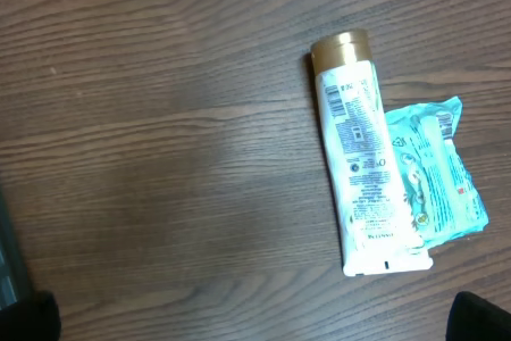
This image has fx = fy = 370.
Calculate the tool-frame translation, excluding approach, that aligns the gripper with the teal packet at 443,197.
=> Shift 17.1 cm to the right and 8.0 cm down.
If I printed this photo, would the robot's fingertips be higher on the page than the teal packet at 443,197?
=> No.
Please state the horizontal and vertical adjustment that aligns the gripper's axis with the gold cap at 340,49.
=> In the end effector's frame, pointing the fingers straight at the gold cap at 340,49 calls for a shift of 7.4 cm to the right and 3.8 cm up.
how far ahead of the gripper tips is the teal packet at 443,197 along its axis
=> 21.0 cm in the pointing direction.
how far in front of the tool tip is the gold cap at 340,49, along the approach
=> Approximately 24.0 cm.
